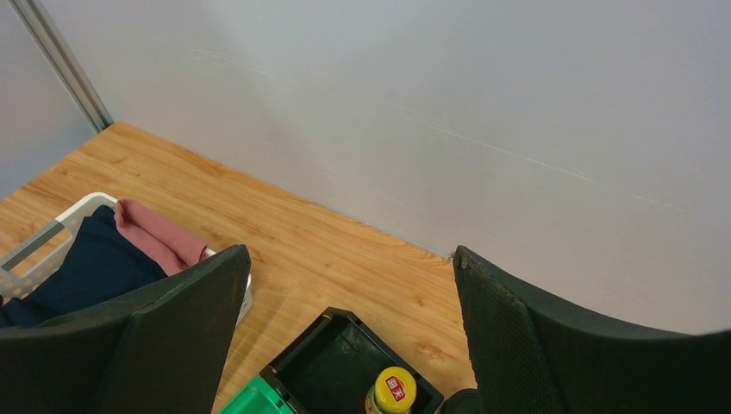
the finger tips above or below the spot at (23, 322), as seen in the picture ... above
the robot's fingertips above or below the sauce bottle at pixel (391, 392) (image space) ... above
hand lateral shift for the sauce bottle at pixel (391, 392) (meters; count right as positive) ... 0.029
